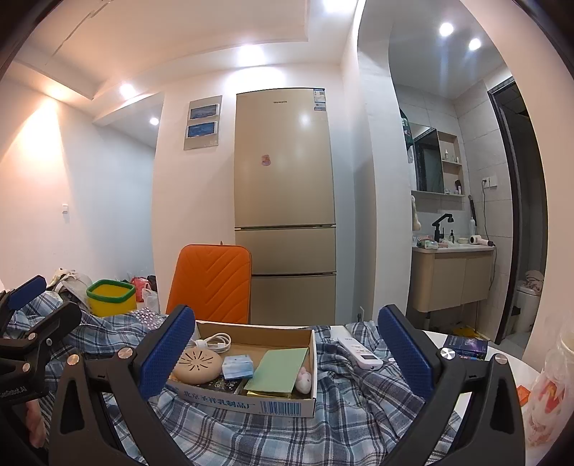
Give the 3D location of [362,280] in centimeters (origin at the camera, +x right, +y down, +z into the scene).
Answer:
(51.6, 26.2, 143.0)

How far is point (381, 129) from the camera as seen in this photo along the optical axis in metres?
1.12

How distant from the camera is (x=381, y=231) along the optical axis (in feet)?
3.81

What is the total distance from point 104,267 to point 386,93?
3524 mm

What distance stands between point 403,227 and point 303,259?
0.62 m

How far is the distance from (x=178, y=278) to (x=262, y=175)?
650 millimetres

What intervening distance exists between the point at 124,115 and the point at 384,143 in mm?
2846

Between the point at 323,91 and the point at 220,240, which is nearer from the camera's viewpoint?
the point at 323,91

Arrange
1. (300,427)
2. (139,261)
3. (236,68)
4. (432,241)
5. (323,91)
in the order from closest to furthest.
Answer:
1. (300,427)
2. (323,91)
3. (432,241)
4. (236,68)
5. (139,261)

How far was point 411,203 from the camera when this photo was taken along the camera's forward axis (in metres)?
1.14

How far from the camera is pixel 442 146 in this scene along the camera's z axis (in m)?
1.46

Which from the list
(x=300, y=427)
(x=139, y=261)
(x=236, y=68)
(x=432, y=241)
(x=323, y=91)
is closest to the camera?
(x=300, y=427)

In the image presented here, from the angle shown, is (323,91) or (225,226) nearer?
(323,91)

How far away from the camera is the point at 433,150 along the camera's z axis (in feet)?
4.74

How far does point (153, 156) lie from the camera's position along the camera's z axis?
3016mm

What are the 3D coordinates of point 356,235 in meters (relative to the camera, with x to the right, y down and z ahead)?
(0.513, -0.045, 1.575)

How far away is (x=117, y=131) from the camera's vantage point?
2.13 metres

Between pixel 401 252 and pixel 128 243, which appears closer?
pixel 401 252

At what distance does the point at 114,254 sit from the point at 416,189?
358.1cm

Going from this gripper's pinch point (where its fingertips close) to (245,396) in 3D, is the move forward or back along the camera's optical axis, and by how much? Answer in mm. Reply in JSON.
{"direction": "forward", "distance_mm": 82}

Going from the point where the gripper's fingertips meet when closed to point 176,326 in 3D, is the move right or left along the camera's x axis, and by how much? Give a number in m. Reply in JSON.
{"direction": "left", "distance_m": 0.053}

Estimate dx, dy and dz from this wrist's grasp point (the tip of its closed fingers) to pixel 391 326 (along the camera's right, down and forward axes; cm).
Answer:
(4.9, 0.4, -3.7)

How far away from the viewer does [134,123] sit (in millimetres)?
2077

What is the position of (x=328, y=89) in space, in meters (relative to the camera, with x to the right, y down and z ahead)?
(0.349, -1.292, 1.521)

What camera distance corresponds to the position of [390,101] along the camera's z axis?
43.00 inches

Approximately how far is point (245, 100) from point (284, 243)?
33.74 inches

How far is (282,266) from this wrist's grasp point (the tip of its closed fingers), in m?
1.00
